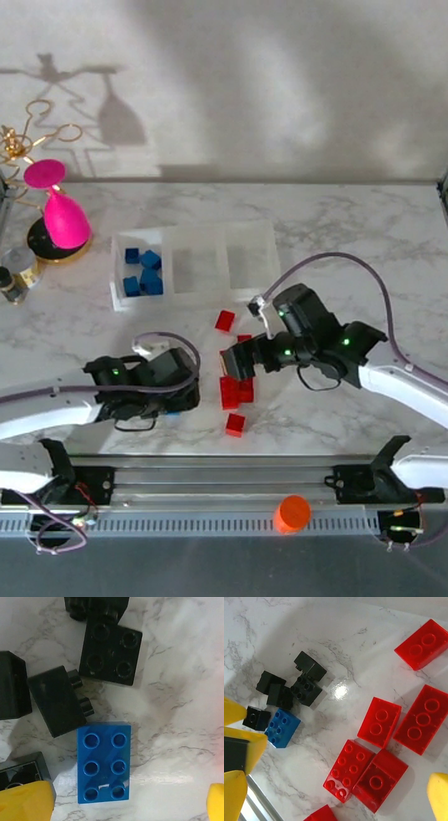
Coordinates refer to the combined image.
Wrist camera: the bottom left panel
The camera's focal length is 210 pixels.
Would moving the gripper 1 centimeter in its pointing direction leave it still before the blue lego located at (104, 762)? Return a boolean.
True

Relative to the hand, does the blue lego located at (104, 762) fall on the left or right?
left

